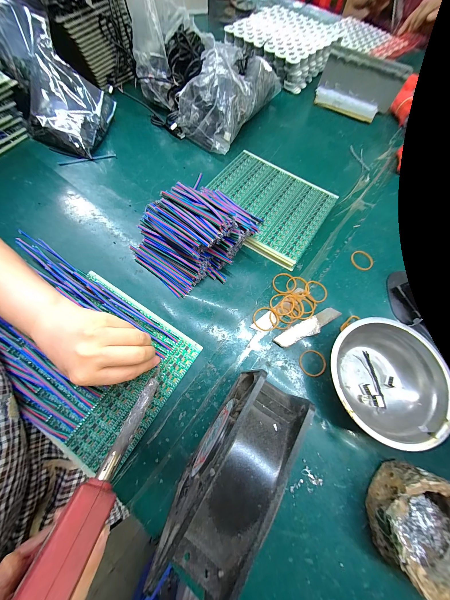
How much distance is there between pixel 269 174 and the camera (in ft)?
1.153

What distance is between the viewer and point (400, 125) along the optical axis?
430 millimetres

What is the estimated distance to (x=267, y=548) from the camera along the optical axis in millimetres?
186

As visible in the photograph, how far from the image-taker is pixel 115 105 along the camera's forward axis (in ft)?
1.289

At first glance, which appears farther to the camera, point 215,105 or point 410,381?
point 215,105

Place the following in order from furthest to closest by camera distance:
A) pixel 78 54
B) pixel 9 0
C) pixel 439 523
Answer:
pixel 78 54 > pixel 9 0 > pixel 439 523

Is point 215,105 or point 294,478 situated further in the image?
point 215,105

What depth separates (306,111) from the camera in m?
0.454

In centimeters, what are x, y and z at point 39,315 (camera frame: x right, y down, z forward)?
(-18.4, 1.5, 19.2)

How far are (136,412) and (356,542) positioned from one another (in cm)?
24.6

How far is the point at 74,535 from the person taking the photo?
0.395ft

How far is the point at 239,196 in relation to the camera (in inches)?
12.96

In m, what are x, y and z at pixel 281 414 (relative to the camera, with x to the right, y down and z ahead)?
(0.039, 0.078, 0.133)

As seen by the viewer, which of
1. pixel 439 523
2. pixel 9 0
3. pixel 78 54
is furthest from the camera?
pixel 78 54

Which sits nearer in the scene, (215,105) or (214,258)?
(214,258)

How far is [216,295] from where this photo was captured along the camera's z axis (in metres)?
0.273

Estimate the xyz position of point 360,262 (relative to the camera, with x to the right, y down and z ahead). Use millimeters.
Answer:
(211, -59, 303)

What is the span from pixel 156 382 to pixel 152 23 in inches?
23.06

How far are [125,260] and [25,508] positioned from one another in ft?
1.047

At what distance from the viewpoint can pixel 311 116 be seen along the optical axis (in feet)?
1.466

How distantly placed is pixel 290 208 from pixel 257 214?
0.192 feet

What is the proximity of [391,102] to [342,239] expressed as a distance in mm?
392

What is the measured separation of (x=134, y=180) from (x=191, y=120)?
0.160 metres
